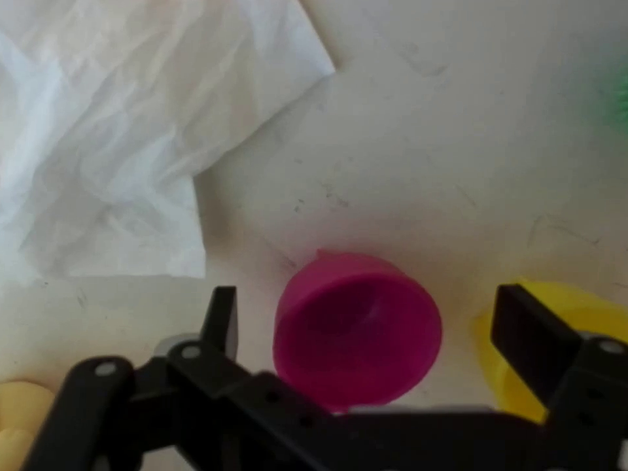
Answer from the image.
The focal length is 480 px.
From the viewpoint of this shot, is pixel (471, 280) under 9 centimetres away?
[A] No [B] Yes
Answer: [A]
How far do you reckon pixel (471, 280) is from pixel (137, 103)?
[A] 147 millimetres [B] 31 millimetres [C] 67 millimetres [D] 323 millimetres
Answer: [A]
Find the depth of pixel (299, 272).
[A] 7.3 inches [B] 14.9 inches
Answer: [A]
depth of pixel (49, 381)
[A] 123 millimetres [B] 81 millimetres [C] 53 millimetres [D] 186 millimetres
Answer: [D]
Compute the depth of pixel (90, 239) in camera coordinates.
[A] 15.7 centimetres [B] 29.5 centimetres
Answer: [A]
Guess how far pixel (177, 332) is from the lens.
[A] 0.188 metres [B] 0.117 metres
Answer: [A]
